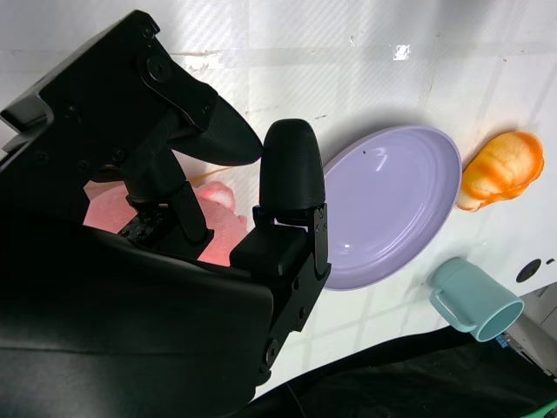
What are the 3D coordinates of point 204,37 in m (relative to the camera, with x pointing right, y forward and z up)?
(-0.050, 0.224, 0.114)

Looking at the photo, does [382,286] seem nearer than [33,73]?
No

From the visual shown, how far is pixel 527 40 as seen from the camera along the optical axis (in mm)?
329

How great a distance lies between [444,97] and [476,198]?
0.129m

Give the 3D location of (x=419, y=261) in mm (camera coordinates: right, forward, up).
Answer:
(188, 467, -68)

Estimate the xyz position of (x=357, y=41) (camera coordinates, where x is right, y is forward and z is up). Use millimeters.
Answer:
(60, 267, 133)

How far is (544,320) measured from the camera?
5.853ft

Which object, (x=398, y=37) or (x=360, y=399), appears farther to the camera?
(x=360, y=399)

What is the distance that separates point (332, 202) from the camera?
34.0 cm

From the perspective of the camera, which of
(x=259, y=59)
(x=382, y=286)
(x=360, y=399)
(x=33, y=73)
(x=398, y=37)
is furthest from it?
(x=360, y=399)

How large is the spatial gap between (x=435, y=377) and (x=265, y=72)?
0.939 metres

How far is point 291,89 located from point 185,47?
0.085 meters

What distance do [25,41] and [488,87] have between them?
384mm

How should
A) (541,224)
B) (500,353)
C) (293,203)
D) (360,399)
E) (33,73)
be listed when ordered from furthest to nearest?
(500,353), (360,399), (541,224), (33,73), (293,203)

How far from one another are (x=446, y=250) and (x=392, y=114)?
250 millimetres

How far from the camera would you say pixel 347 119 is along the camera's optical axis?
302mm

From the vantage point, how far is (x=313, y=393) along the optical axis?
82.7cm

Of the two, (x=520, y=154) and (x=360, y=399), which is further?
(x=360, y=399)

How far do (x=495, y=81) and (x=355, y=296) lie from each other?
0.971 ft

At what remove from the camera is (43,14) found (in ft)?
0.608

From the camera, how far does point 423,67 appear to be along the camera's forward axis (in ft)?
0.990

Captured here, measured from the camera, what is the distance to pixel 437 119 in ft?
1.113

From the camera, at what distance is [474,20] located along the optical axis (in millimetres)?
298
